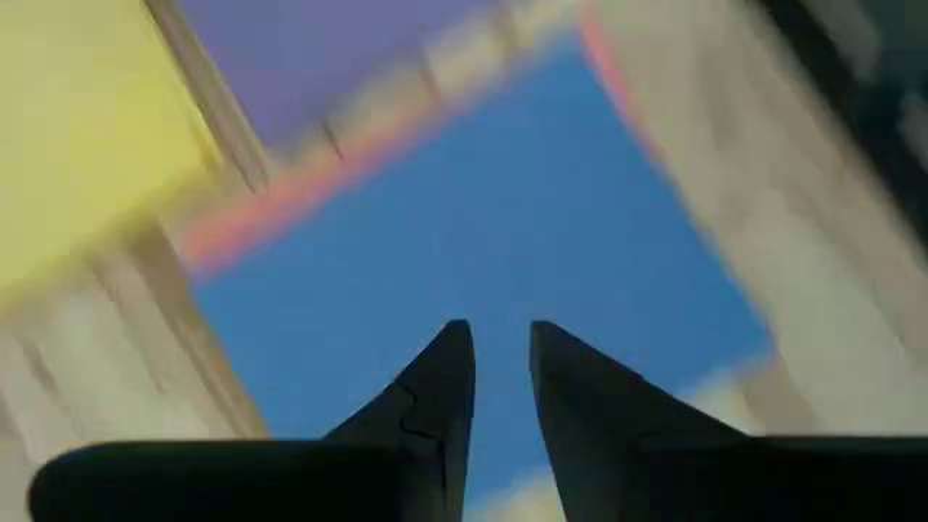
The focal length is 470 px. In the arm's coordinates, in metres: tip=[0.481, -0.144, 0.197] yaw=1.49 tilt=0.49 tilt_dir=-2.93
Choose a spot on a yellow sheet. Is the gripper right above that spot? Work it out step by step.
Yellow sheet: pixel (105, 137)
Where the gripper would land: (525, 325)
Gap right in the picture ≈ -0.304 m
Gap up in the picture ≈ 0.134 m
Picture right, in the arm's axes = (cos(yaw), sin(yaw)) = (cos(1.49), sin(1.49)) = (0.081, 0.997)
Picture up, in the arm's axes = (-sin(yaw), cos(yaw)) = (-0.997, 0.081)
Move = gap right × picture right + gap up × picture up = -0.304 × (0.081, 0.997) + 0.134 × (-0.997, 0.081) = (-0.158, -0.292) m
Target = tip + move = (0.481, -0.144) + (-0.158, -0.292) = (0.323, -0.436) m
Length of the move = √((-0.158)² + (-0.292)²) = 0.332 m
Lined up (within 0.02 m)? 0.332 ≥ 0.02, so no
